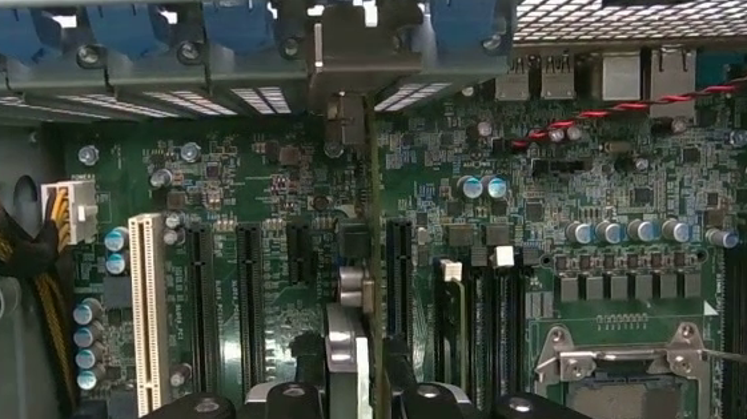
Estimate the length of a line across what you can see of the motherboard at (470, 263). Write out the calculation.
Physical span: about 26.3 cm
Edge pixels: (98, 237), (722, 282)
Span in pixels = sqrt((722 - 98)^2 + (282 - 237)^2) = 626 px
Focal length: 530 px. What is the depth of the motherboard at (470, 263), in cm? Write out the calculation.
Distance = focal length * physical span / span in pixels = 530 * 26.3 / 626 = 22.3 cm
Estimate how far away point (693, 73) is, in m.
0.188
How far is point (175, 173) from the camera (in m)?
0.214
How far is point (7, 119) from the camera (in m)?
0.170
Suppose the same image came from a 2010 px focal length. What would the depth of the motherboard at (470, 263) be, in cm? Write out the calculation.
Distance = focal length * physical span / span in pixels = 2010 * 26.3 / 626 = 84.4 cm
